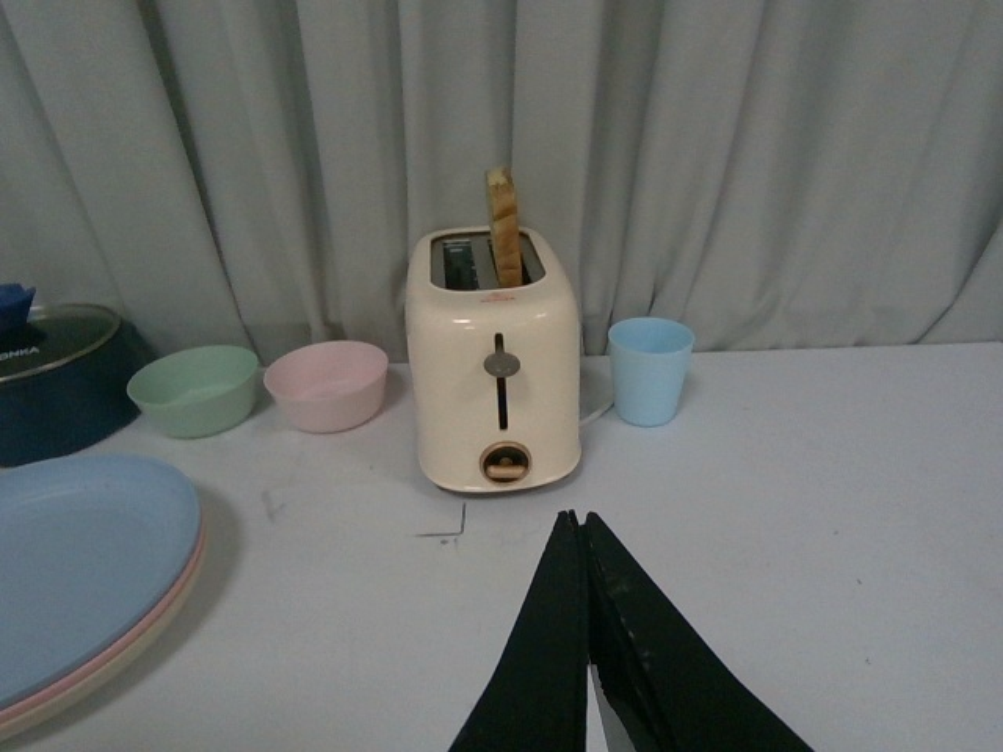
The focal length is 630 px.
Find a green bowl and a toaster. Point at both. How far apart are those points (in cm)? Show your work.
Green bowl: pixel (204, 376), depth ≈ 65.1 cm
Toaster: pixel (492, 351), depth ≈ 43.4 cm
Difference across the image ≈ 30.6 cm
Depth difference = 65.1 - 43.4 = 21.7 cm
Straight-line distance = sqrt(difference across the image^2 + depth difference^2) = sqrt(30.6^2 + 21.7^2) = 37.5 cm
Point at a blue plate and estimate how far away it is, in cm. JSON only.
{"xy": [99, 531], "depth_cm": 47.3}
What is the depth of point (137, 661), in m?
0.383
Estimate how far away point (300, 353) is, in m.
0.641
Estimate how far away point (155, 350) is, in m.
0.673
